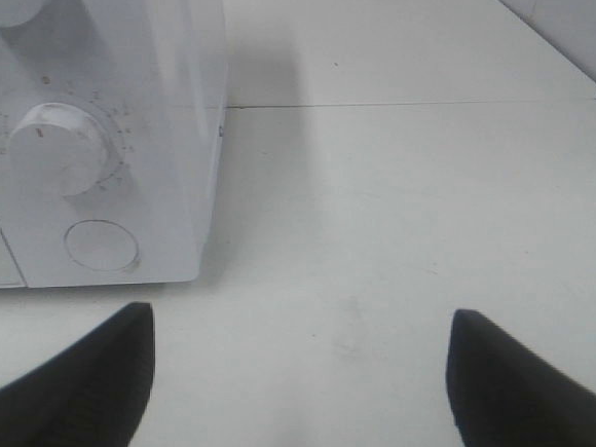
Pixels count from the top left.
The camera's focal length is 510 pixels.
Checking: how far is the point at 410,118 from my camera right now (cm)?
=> 47.1cm
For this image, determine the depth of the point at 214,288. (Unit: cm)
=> 30.4cm
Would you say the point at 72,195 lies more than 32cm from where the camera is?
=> No
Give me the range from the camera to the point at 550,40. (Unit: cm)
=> 62.1cm
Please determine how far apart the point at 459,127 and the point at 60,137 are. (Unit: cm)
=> 35.1cm
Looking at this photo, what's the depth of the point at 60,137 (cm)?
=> 21.0cm
